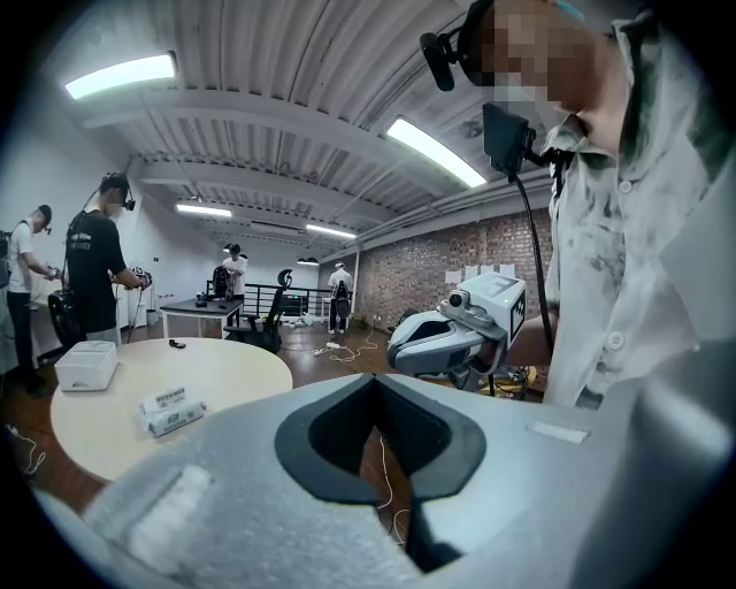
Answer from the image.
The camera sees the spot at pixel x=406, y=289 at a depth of 350 centimetres.
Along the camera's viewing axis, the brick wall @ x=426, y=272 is 308 centimetres out.
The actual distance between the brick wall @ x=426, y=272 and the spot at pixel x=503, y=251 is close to 138 centimetres.
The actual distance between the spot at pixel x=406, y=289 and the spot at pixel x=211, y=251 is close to 568 centimetres.
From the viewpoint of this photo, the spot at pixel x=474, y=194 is 188 centimetres away.
